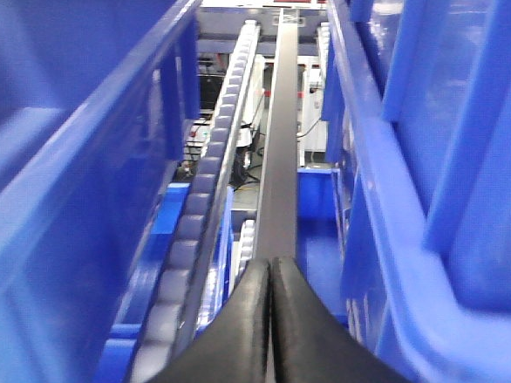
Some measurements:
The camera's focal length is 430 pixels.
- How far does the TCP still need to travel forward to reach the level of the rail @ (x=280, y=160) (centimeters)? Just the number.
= 37.7
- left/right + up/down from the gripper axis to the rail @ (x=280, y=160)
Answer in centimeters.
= 1.7 right, 8.9 down
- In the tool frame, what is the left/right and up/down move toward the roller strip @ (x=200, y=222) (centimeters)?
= 6.4 left, 12.0 down
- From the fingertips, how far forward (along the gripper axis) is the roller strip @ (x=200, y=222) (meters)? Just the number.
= 0.280
